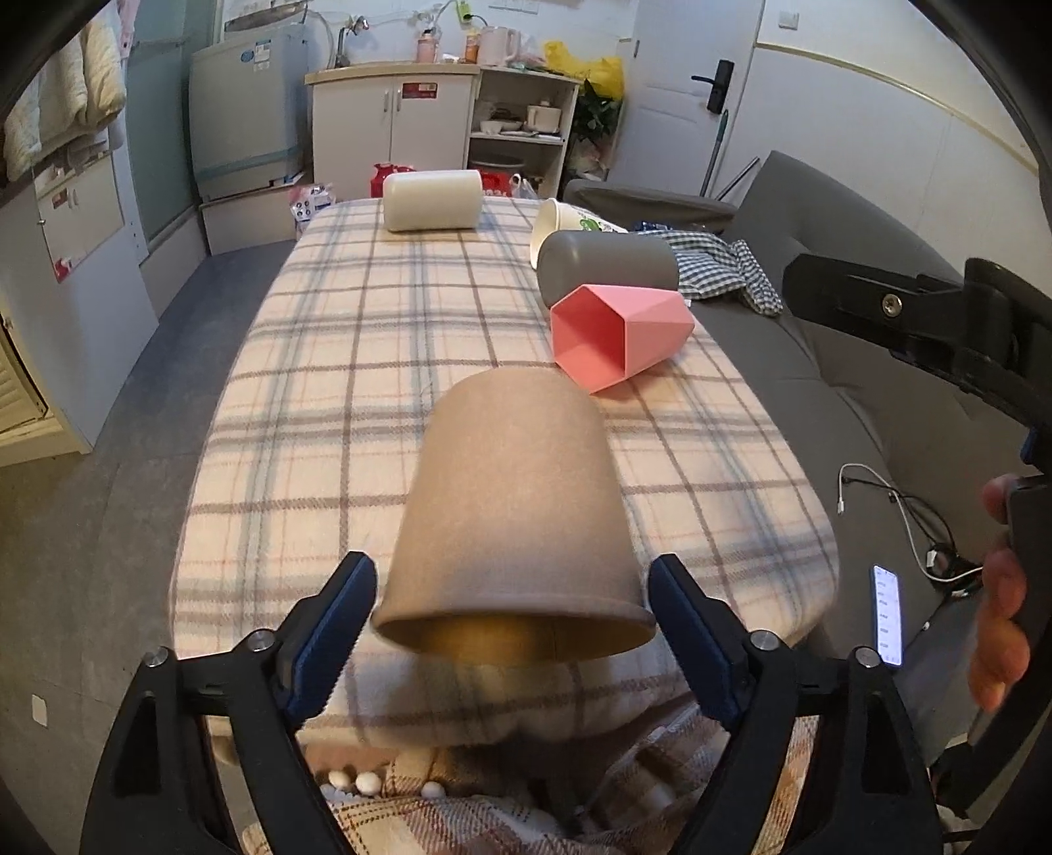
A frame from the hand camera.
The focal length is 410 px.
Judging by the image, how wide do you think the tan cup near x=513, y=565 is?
2.7 inches
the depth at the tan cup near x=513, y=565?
3.5 inches
